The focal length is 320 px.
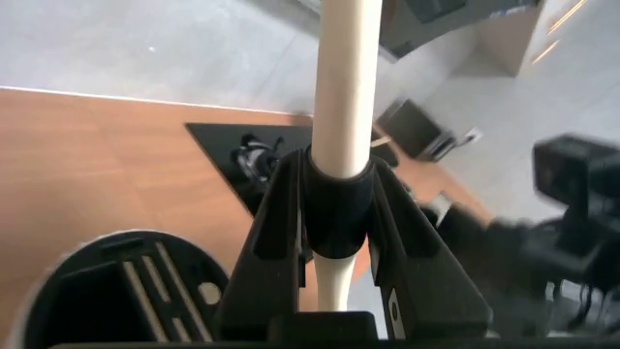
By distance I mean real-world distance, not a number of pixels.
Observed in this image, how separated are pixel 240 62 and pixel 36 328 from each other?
0.76 metres

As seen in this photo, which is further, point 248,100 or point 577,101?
point 577,101

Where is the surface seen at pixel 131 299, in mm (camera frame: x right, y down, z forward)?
(-118, 80, 208)

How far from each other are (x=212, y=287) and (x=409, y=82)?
163.7 cm

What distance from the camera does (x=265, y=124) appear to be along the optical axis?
0.98m

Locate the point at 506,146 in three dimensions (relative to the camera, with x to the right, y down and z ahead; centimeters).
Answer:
(114.8, -18.6, 180.0)

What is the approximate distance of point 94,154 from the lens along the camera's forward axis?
1.659 ft

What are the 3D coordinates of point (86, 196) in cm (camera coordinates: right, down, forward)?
(-32.1, 2.5, 44.9)

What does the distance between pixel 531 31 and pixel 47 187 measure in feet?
5.02

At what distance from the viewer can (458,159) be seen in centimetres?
191.9

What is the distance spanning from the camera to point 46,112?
49.8cm

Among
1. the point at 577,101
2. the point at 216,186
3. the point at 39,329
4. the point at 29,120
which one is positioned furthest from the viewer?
the point at 577,101

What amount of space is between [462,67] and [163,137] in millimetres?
1840

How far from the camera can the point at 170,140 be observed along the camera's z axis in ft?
2.14

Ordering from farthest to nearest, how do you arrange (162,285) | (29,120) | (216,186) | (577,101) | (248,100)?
1. (577,101)
2. (248,100)
3. (216,186)
4. (29,120)
5. (162,285)

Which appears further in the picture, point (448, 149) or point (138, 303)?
point (448, 149)

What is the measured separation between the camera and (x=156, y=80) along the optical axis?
698 millimetres

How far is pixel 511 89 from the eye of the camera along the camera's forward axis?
5.794 ft

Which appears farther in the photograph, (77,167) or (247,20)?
(247,20)

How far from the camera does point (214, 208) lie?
1.981 ft

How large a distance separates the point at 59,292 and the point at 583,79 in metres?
2.21

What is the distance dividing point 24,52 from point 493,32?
66.64 inches

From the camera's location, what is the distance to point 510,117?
5.839ft
